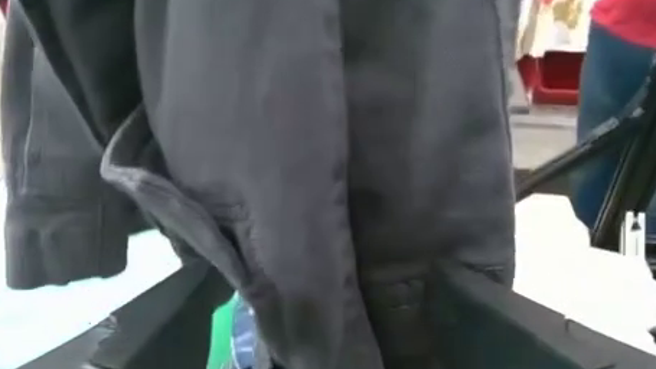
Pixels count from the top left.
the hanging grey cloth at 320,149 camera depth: 9.6 cm
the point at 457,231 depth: 10.7 cm
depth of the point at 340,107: 9.5 cm
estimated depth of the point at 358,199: 10.7 cm
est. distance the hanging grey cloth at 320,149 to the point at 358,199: 1.7 cm
